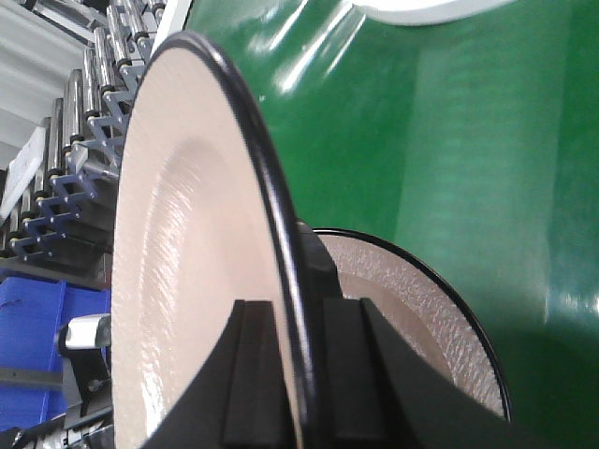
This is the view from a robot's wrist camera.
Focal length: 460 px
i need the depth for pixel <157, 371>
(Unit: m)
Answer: Close to 0.220 meters.
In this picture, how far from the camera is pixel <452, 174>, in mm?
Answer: It's 469 millimeters away.
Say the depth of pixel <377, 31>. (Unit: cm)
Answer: 63.6 centimeters or so.
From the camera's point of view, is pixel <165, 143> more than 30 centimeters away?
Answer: No
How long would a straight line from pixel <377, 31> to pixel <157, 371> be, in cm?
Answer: Around 55.3 centimeters.
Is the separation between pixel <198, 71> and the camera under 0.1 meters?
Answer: No
